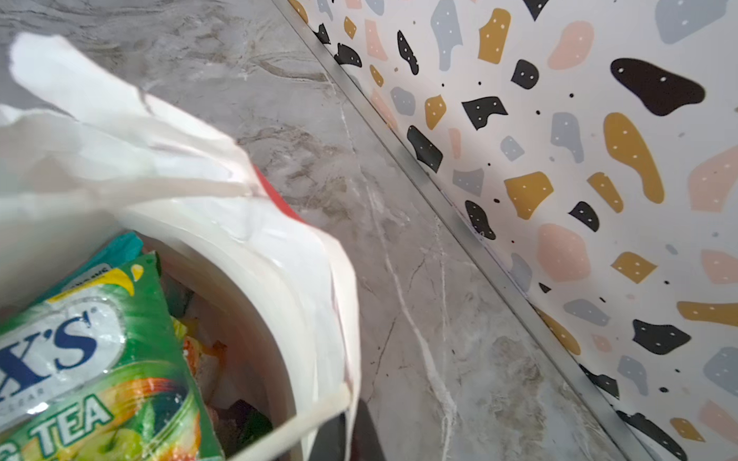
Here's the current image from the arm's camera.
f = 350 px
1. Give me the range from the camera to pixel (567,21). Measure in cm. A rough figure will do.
approx. 25cm
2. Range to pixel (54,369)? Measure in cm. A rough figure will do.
approx. 13cm
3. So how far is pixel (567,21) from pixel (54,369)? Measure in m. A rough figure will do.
approx. 0.33m
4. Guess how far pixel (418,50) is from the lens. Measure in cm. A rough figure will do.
approx. 35cm
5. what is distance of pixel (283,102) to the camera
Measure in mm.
approx. 400mm
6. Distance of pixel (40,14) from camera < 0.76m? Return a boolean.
true
